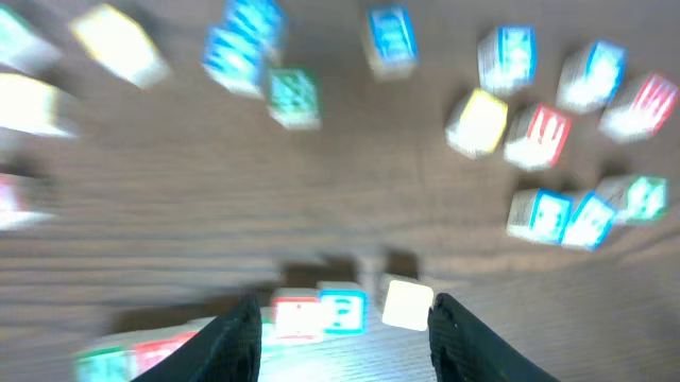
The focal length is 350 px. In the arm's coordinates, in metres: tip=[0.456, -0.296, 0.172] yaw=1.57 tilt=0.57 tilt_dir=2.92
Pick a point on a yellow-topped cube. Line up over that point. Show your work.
Yellow-topped cube: at (475, 126)
Spot straight below the gripper: (308, 257)
Error right in the picture ≈ 0.120 m
Error up in the picture ≈ 0.099 m
Picture right, in the arm's axes = (cos(yaw), sin(yaw)) = (cos(1.57), sin(1.57)) = (0.001, 1.000)
Picture up, in the arm's axes = (-sin(yaw), cos(yaw)) = (-1.000, 0.001)
Move = error right × picture right + error up × picture up = 0.120 × (0.001, 1.000) + 0.099 × (-1.000, 0.001) = (-0.099, 0.120) m
New position = tip + move = (0.456, -0.296) + (-0.099, 0.120) = (0.357, -0.176) m
Distance to move = √((-0.099)² + 0.120²) = 0.156 m
Lined up already (within 0.02 m)? 0.156 ≥ 0.02, so no
